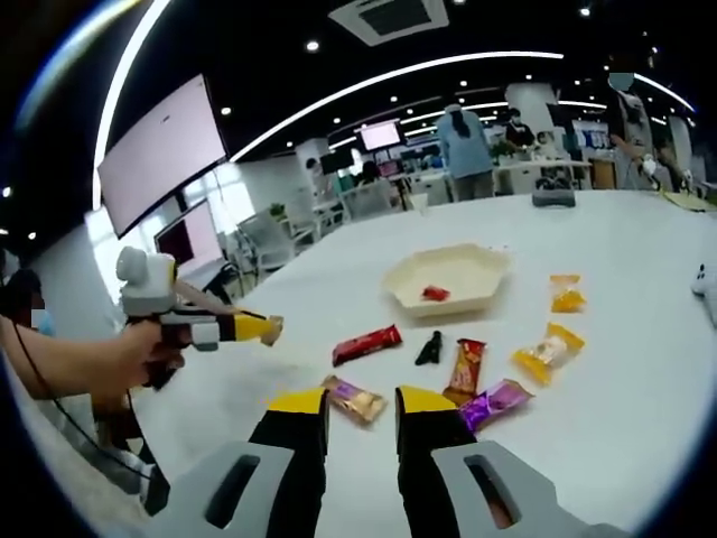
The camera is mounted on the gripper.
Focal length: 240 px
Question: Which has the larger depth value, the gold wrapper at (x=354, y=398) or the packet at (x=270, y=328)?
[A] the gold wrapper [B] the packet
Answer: [B]

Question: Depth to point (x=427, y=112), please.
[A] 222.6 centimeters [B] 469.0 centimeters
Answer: [B]

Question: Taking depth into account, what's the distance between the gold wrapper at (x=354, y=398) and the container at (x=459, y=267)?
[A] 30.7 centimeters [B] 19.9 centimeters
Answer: [A]

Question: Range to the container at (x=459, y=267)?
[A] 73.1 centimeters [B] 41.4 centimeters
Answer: [B]

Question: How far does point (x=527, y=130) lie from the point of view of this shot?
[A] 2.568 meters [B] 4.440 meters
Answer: [A]

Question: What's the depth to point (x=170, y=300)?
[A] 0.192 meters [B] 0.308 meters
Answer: [A]

